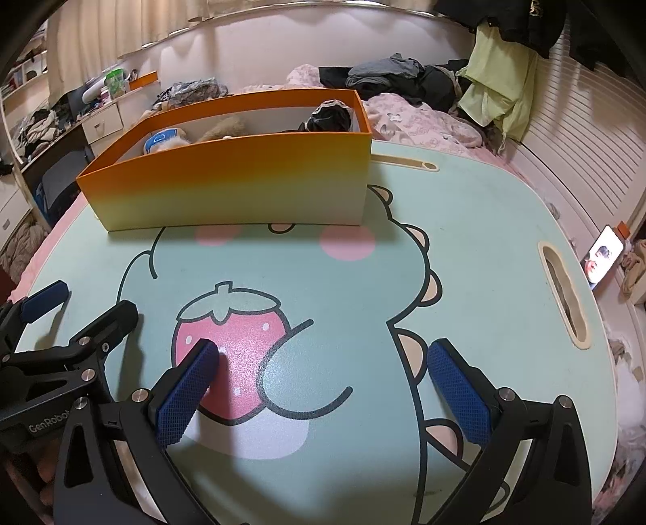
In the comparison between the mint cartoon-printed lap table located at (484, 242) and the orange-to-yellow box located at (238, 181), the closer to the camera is the orange-to-yellow box.
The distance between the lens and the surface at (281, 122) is 21.1 cm.
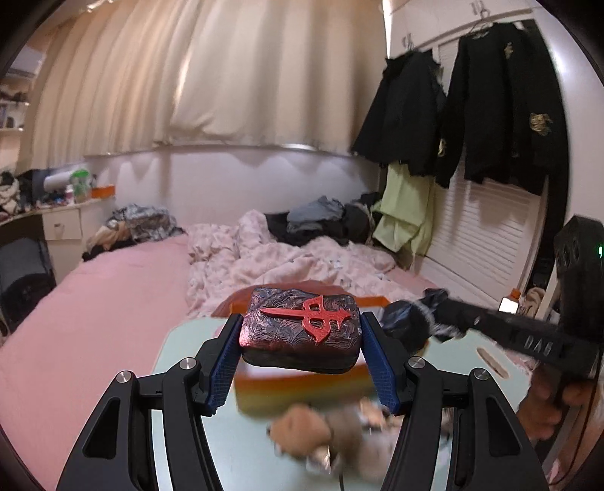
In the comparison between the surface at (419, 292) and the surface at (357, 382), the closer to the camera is the surface at (357, 382).
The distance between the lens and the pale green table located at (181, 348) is 28.5 cm.
